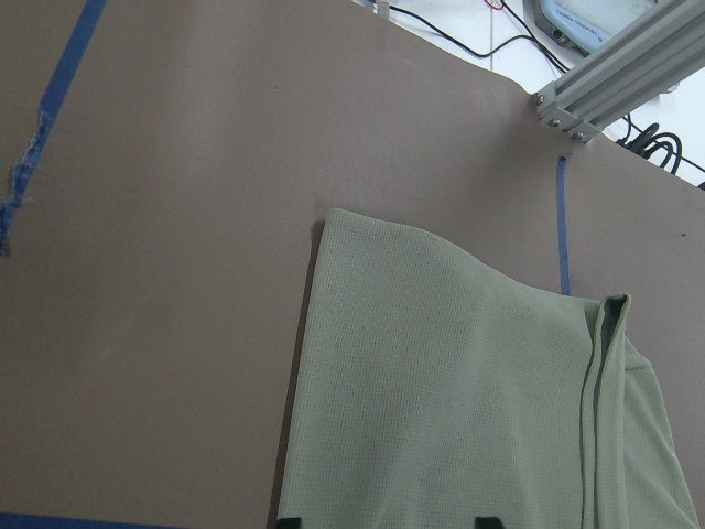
Does the point at column 337, row 460 lie beyond 51 centimetres of the camera? Answer yes or no. -> No
Along the viewing direction, how far away is the point at column 219, row 285 (centimeters)? -> 29.7 centimetres
Looking at this photo, what's the depth of the point at column 541, row 513 (centimeters)? -> 35.1 centimetres
What is the Euclidean distance between the point at column 541, row 513 and the point at column 317, row 501 (centimeters)? -> 16.8 centimetres
what is distance of the point at column 181, row 343 to the camera
Use centimeters. -> 27.8 centimetres
With the point at column 317, row 501 as zero, what's the depth of the point at column 372, row 354 (centimeters)? -> 4.6 centimetres
Estimate the camera's range to the point at column 257, row 346. Use centimeters. -> 29.7 centimetres
